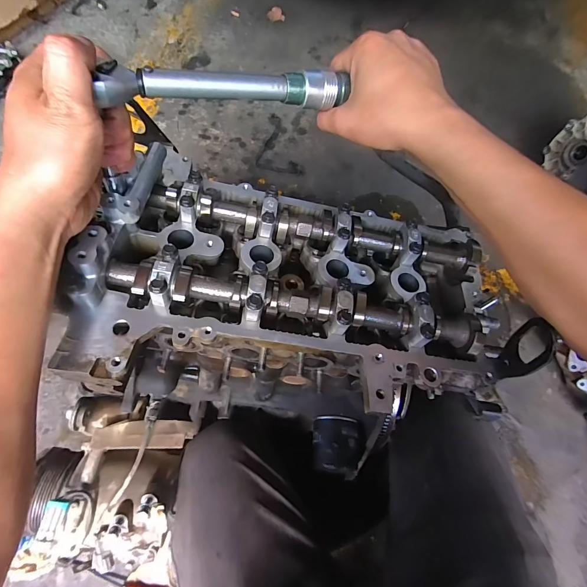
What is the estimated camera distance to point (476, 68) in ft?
3.968

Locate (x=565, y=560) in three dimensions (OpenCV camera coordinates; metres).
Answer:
(0.559, 0.549, 0.675)

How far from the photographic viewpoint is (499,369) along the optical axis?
1.038 ft

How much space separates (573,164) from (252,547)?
1.152 meters

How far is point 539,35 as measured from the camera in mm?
1321

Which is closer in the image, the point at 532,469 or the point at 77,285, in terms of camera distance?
the point at 77,285

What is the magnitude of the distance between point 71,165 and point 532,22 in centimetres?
190.2

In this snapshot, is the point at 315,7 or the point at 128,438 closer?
the point at 128,438

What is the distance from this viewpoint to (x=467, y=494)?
43.2 cm

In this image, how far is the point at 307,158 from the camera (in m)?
1.015

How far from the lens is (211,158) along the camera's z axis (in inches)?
39.54

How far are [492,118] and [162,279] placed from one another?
1.390 meters

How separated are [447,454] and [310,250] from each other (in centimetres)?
35.5

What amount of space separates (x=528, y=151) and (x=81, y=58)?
1.442 metres

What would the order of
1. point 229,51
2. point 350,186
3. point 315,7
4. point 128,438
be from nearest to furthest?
point 128,438 < point 350,186 < point 229,51 < point 315,7

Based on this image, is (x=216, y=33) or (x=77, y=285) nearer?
(x=77, y=285)

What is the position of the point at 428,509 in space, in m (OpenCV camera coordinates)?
(0.180, 0.288, 0.437)

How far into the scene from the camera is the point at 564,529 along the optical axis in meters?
0.694

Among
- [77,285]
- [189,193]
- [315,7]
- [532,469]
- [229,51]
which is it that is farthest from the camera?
[315,7]

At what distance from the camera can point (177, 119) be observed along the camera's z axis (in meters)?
1.067

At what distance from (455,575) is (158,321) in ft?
1.461

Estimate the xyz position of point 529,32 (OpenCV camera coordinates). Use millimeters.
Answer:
(974, -1076, 1355)

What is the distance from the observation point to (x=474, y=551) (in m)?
0.394
